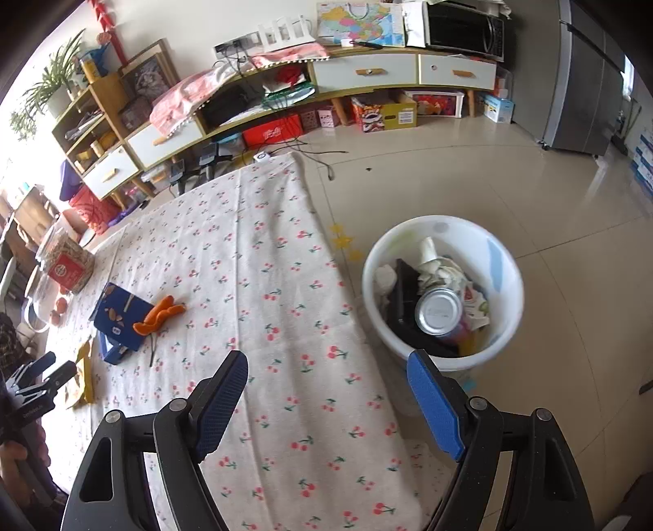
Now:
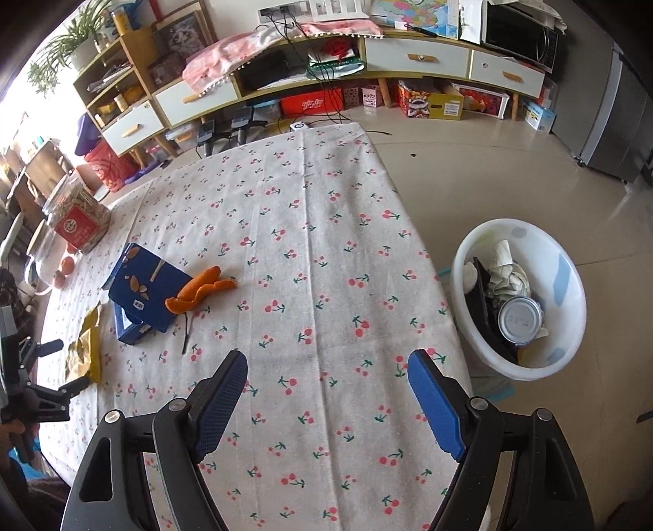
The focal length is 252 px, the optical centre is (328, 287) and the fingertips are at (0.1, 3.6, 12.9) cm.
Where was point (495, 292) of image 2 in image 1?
[426, 289]
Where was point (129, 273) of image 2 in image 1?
[108, 306]
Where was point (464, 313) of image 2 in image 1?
[372, 312]
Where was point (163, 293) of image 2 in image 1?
[133, 320]
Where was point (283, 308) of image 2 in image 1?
[217, 323]
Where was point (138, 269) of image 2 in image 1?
[115, 302]
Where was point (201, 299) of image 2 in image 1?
[161, 322]
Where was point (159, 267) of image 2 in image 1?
[130, 300]
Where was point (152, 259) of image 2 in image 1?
[124, 294]
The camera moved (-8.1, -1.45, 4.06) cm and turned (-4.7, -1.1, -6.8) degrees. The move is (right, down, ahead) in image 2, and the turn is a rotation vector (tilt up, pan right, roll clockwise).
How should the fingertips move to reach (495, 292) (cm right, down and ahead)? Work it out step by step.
Same point in image 1: (426, 289)
Lens distortion: too large to triangulate
Depth by eye ≈ 28.1 cm
Right of the camera ≈ 22.2 cm
Down from the camera ≈ 0.7 cm
From the fingertips = (right, down, depth) - fingertips = (22.2, 0.7, 28.1) - (0.1, 3.6, 12.9) = (22.1, -2.9, 15.2) cm
Between the fingers? no
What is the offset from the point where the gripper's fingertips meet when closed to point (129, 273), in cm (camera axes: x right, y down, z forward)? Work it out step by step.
Same point in image 1: (108, 306)
Lens distortion: too large to triangulate
Depth by eye ≈ 21.5 cm
Right of the camera ≈ -21.9 cm
Down from the camera ≈ -1.6 cm
From the fingertips = (right, down, depth) - fingertips = (-21.9, -1.6, 21.5) - (0.1, 3.6, 12.9) = (-22.0, -5.2, 8.6) cm
Between the fingers? no
